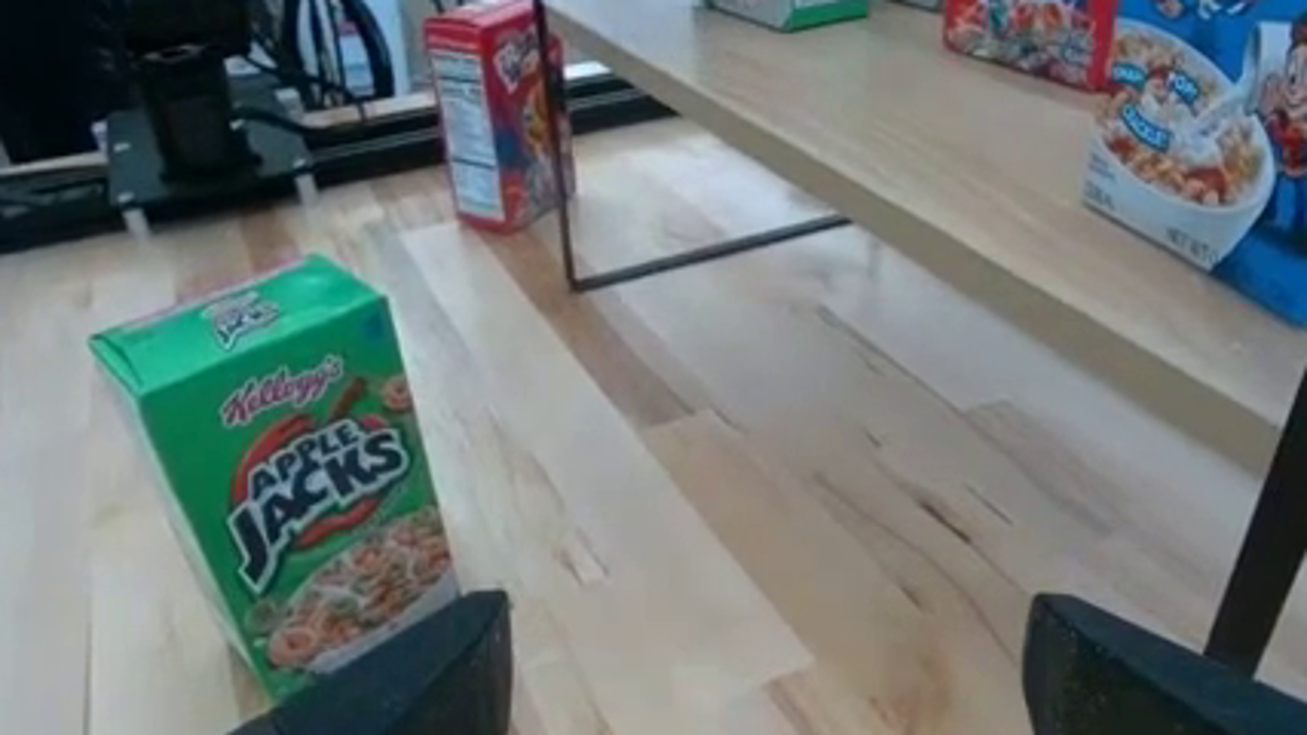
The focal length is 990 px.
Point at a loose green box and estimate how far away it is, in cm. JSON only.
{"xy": [298, 470], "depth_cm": 28.6}
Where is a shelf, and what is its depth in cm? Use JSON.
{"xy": [977, 191], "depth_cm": 25.7}
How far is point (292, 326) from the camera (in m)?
0.270
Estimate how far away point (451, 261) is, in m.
0.582
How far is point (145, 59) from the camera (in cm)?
60.4
